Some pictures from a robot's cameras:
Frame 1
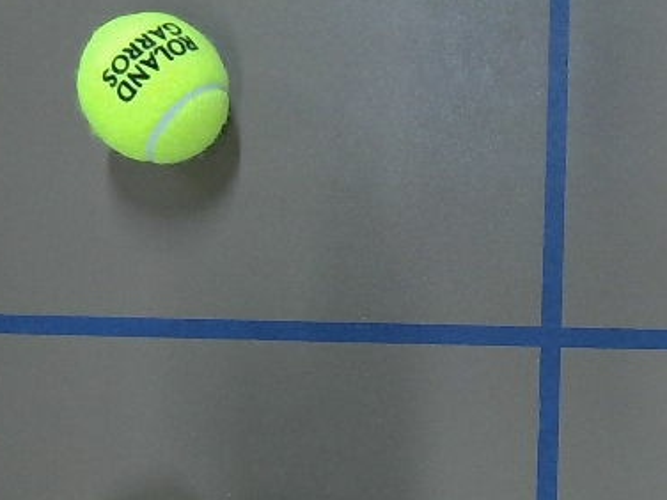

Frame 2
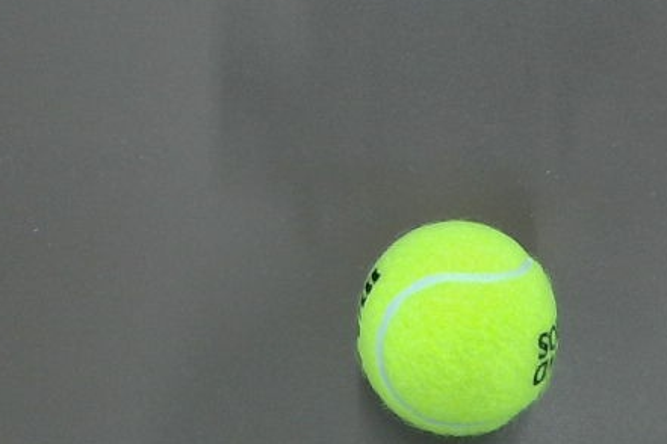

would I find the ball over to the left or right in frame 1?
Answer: left
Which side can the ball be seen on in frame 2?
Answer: right
